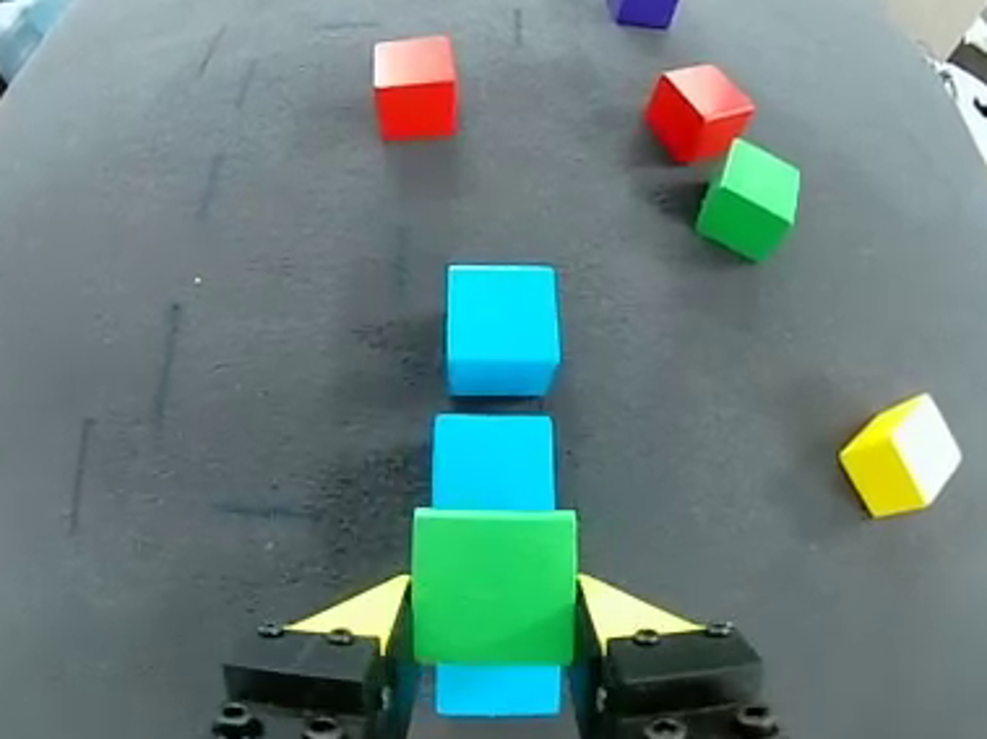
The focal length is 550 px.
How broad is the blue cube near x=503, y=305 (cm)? 3.0 cm.
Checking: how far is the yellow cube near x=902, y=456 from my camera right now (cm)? 14.2 cm.
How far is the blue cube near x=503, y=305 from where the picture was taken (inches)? 5.9 in.
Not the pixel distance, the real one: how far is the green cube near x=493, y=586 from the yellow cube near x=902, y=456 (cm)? 14.2 cm.
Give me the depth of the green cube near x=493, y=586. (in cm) 9.6 cm.
